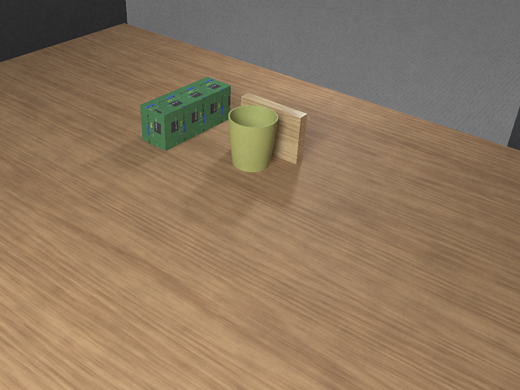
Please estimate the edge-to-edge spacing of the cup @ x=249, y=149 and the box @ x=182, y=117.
0.107 m
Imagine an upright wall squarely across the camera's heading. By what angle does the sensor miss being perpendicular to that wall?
56 degrees
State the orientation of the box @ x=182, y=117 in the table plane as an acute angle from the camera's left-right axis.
52 degrees
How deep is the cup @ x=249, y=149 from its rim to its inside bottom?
0.098 m
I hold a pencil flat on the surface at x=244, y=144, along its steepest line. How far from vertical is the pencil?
6 degrees
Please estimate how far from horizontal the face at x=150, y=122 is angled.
90 degrees
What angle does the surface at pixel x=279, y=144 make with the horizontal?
90 degrees
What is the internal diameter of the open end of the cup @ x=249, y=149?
0.090 m
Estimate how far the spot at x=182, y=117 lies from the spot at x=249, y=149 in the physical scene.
0.176 m
